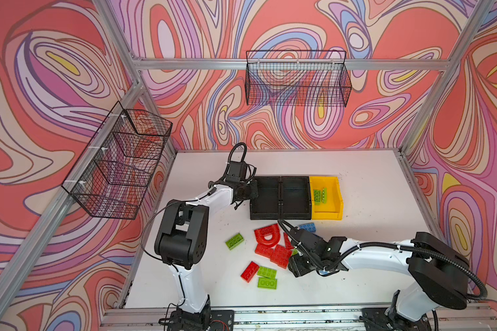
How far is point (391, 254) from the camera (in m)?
0.51
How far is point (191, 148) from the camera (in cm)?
127.1
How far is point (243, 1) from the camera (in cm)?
80.3
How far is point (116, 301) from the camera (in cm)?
82.2
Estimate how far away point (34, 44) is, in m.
0.56
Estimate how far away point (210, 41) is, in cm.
88.9
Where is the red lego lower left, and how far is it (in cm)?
(252, 268), 84.0 cm
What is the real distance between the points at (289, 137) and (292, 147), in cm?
6.4
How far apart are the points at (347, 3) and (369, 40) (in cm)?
15.5
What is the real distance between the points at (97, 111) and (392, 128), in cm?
121.4
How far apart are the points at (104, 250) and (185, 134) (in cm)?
62.5
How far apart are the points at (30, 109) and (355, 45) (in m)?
0.98
